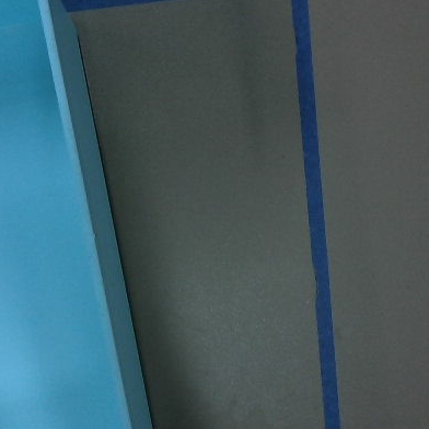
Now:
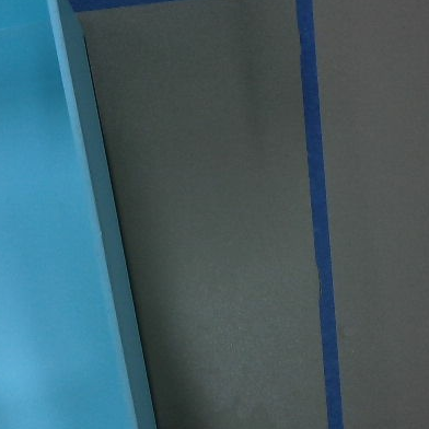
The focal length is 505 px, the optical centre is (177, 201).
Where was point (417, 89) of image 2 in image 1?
[414, 88]
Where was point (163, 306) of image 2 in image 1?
[159, 308]
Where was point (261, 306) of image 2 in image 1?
[257, 308]
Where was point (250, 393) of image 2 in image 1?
[246, 394]
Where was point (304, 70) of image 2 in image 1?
[300, 70]
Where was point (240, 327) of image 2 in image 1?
[236, 328]
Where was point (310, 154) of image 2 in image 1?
[306, 154]
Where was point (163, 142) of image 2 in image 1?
[158, 143]
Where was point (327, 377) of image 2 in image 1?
[324, 378]
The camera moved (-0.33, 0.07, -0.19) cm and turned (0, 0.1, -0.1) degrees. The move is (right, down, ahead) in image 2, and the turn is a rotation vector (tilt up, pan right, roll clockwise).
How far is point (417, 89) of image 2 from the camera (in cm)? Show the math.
In image 1: (414, 88)
Lens distortion: small
With the camera's turn undone = (414, 88) rotated by (0, -0.1, 0.1) degrees = (413, 89)
Shift in x = 413 - 417 = -4 px, too small to triangulate
Depth by eye ≈ 31.8 cm
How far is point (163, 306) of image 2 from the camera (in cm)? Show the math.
In image 1: (159, 308)
Lens distortion: small
With the camera's turn undone = (159, 308) rotated by (0, -0.1, 0.1) degrees = (158, 308)
Shift in x = 158 - 163 = -5 px, too small to triangulate
Depth by eye ≈ 33.8 cm
